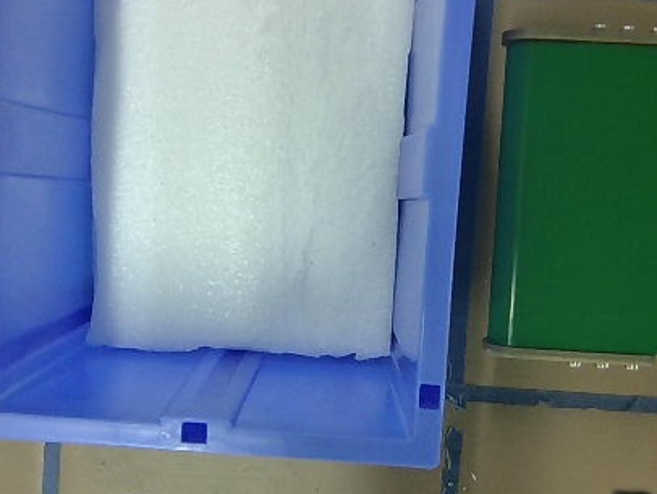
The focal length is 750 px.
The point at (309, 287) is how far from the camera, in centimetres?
Somewhere near 40.4 centimetres.
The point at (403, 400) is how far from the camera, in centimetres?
Somewhere near 33.6 centimetres.
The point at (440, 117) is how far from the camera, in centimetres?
Somewhere near 29.6 centimetres.
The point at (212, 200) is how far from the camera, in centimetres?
Somewhere near 40.1 centimetres.
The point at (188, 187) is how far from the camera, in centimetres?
Somewhere near 40.1 centimetres.
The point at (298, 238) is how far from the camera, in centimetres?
Somewhere near 40.3 centimetres.
